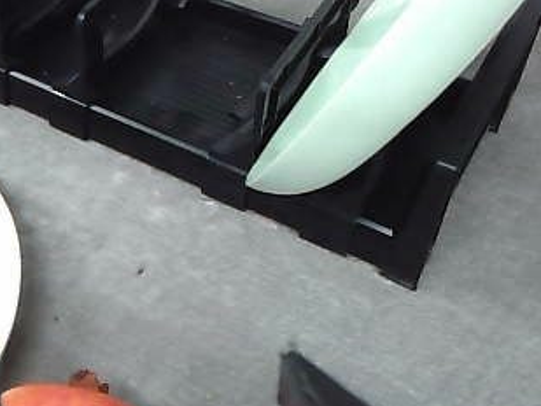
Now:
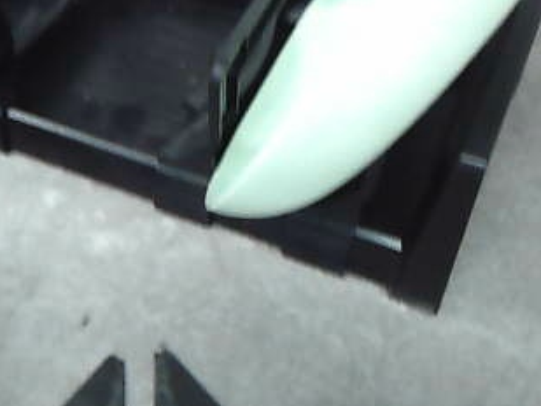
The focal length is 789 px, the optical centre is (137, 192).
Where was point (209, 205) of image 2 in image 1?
[247, 183]
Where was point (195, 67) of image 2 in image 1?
[242, 86]
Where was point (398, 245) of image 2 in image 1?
[389, 232]
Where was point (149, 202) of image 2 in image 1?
[197, 187]
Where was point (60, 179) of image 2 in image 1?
[127, 163]
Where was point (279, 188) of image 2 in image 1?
[304, 166]
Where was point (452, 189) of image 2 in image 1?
[430, 187]
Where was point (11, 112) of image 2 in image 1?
[93, 108]
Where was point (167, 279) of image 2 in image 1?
[207, 245]
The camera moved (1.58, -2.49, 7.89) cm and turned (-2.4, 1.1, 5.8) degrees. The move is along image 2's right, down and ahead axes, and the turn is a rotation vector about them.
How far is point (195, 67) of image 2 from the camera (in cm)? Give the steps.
Match in image 1: (242, 86)
Lens distortion: small
Corrected for the turn = (242, 86) rotated by (2.4, -1.1, -5.8) degrees = (214, 43)
Parallax in y = 43 − 67 = -24 px
Pixels from centre = 43 − 192 = -149 px
Depth = (focal length × move down − pixels from centre × move ahead) / parallax = (789 × (-2.49) − (-149) × 7.89) / (-24) = (-1964.61 − (-1175.61)) / (-24) = -789 / (-24) = 32.9 cm
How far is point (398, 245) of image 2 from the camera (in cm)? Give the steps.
Match in image 1: (389, 232)
Lens distortion: small
Corrected for the turn = (389, 232) rotated by (2.4, -1.1, -5.8) degrees = (373, 174)
Parallax in y = 174 − 245 = -71 px
Pixels from centre = 174 − 192 = -18 px
Depth = (focal length × move down − pixels from centre × move ahead) / parallax = (789 × (-2.49) − (-18) × 7.89) / (-71) = (-1964.61 − (-142.02)) / (-71) = -1822.59 / (-71) = 25.7 cm
